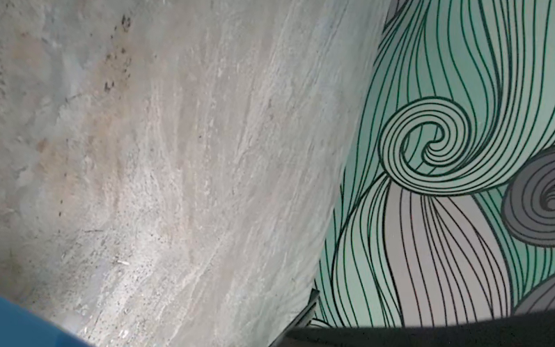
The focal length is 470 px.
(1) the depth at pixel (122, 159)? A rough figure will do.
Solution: Pixel (122, 159) lies at roughly 8in from the camera.
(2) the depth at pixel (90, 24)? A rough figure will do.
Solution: Pixel (90, 24) lies at roughly 6in from the camera.
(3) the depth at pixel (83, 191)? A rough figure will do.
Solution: Pixel (83, 191) lies at roughly 7in from the camera.
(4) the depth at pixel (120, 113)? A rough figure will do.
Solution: Pixel (120, 113) lies at roughly 7in from the camera.
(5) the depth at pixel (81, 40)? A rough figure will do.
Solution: Pixel (81, 40) lies at roughly 6in from the camera.
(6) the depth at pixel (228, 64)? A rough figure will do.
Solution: Pixel (228, 64) lies at roughly 11in from the camera.
